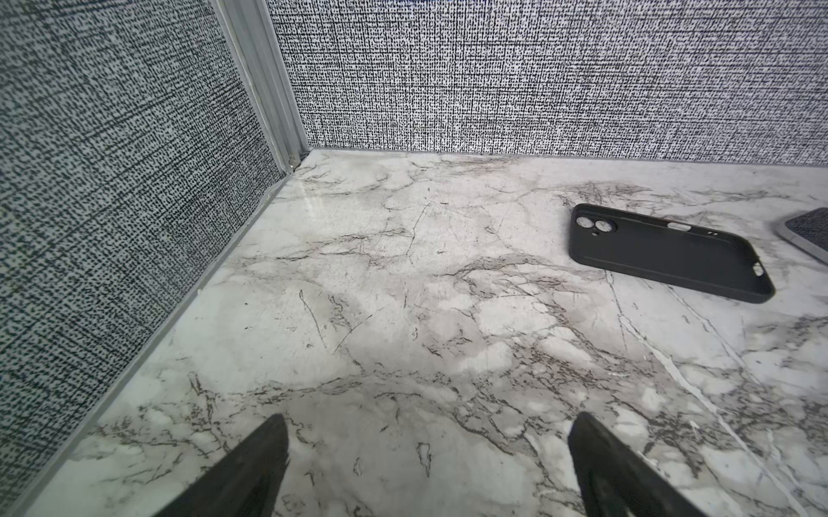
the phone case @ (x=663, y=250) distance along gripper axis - 17.9 centimetres
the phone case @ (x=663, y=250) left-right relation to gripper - right
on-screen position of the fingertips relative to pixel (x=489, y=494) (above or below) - above
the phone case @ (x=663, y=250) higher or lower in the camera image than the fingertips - higher
